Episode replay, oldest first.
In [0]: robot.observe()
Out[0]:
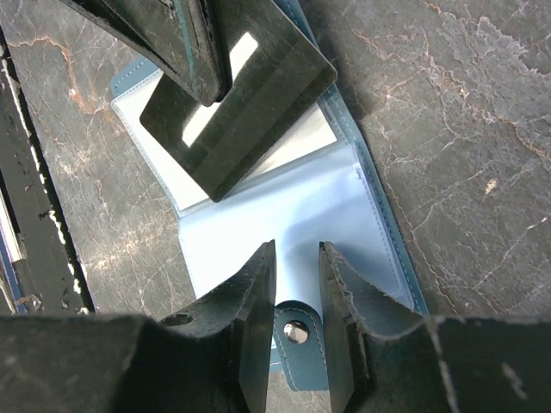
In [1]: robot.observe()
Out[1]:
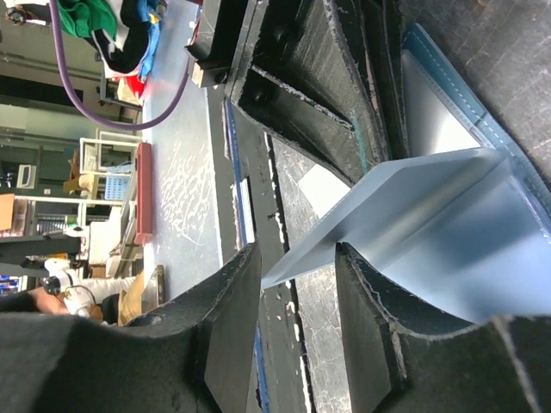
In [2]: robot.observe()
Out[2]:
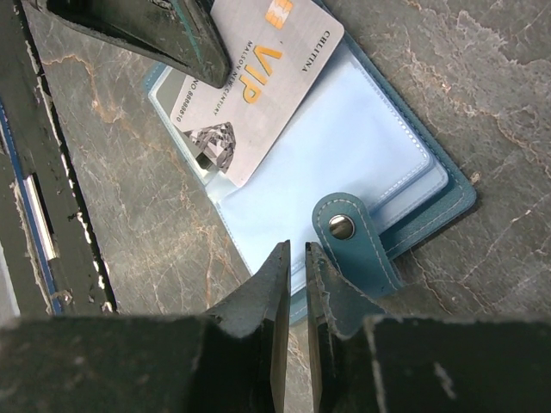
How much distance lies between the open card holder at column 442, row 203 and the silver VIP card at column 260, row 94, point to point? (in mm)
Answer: 88
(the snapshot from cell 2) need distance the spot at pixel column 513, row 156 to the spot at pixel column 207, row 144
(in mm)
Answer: 131
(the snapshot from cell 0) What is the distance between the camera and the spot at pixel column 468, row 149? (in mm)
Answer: 132
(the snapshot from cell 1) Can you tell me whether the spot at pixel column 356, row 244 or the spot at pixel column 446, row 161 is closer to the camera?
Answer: spot at pixel column 446, row 161
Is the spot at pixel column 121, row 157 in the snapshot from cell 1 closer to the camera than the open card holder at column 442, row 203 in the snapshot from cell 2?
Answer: nope
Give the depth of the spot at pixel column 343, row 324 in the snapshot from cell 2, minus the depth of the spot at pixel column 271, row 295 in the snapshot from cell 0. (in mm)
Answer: -52
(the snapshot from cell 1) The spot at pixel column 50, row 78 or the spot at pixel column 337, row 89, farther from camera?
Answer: spot at pixel column 50, row 78
